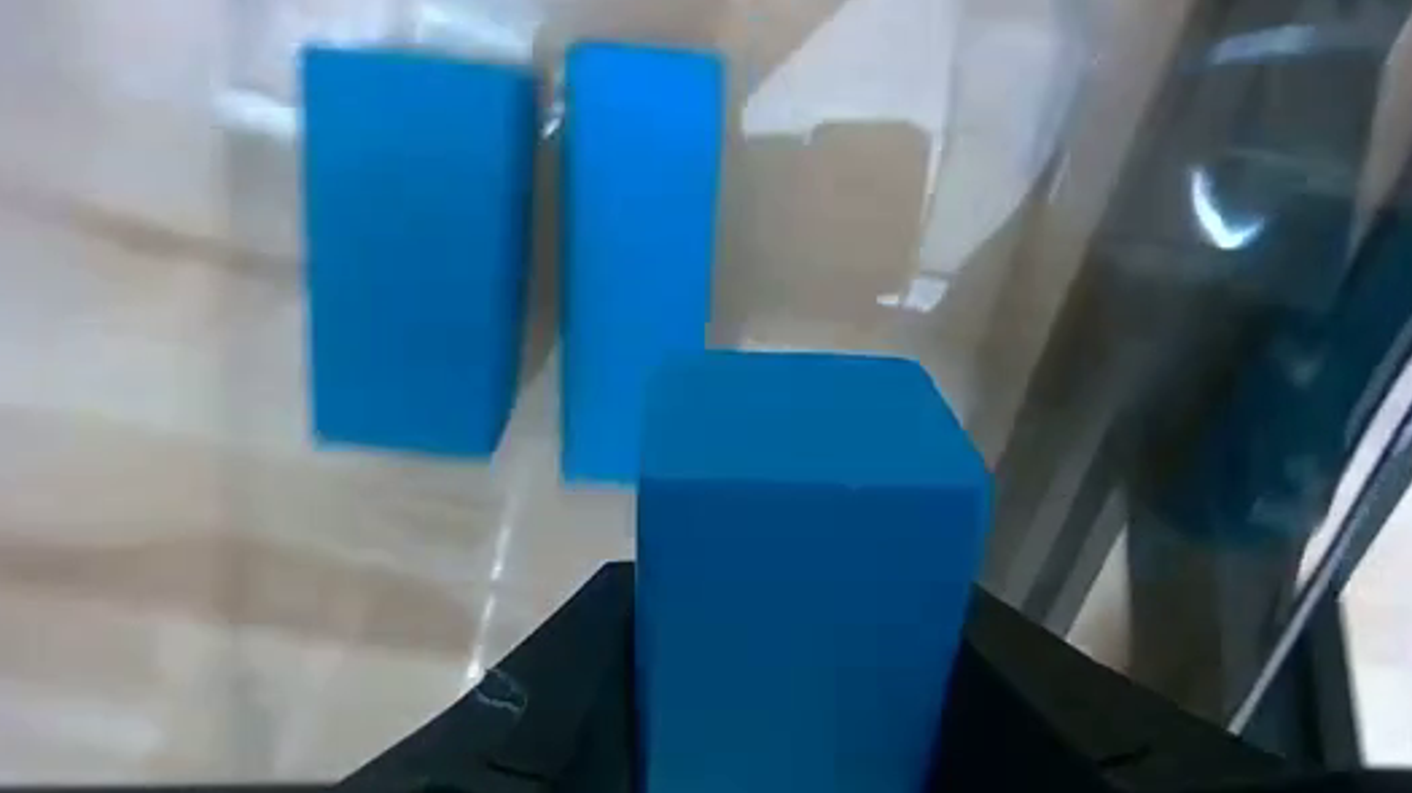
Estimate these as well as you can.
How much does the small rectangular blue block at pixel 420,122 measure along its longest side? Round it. About 6 cm.
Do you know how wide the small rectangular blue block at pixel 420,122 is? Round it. Around 3 cm, I'd say.
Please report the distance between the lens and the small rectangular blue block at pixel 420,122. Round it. Maybe 13 cm.
